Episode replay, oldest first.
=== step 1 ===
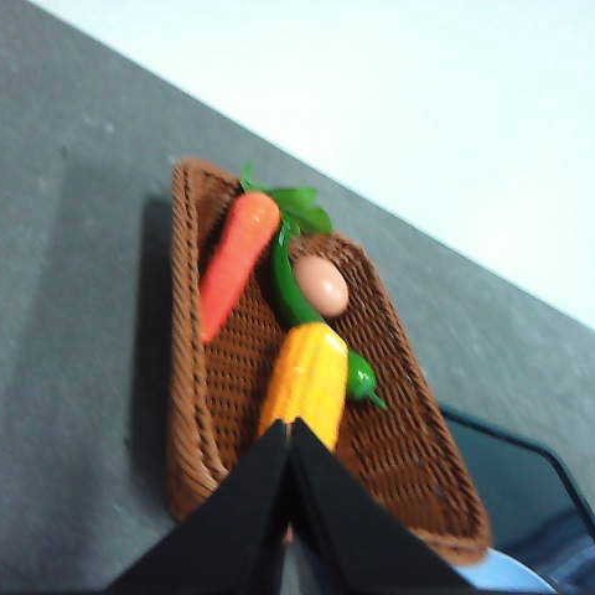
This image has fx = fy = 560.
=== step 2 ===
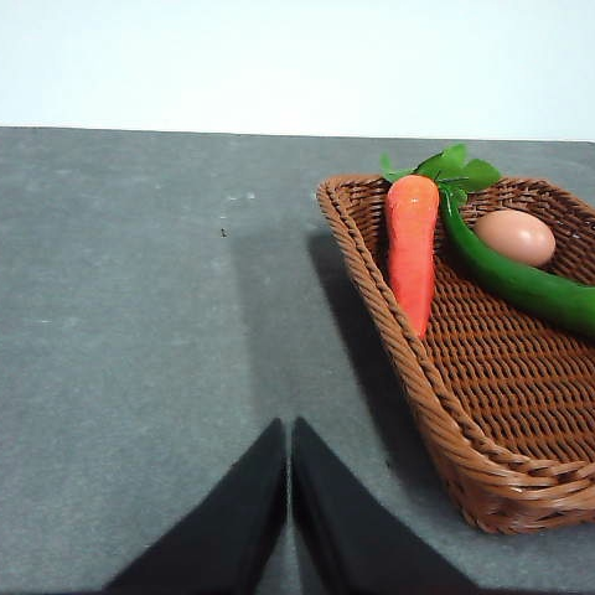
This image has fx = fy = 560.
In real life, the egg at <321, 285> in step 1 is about 5.7 centimetres long.
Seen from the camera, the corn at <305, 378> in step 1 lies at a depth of 32.9 centimetres.
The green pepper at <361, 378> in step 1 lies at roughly 39.2 centimetres from the camera.
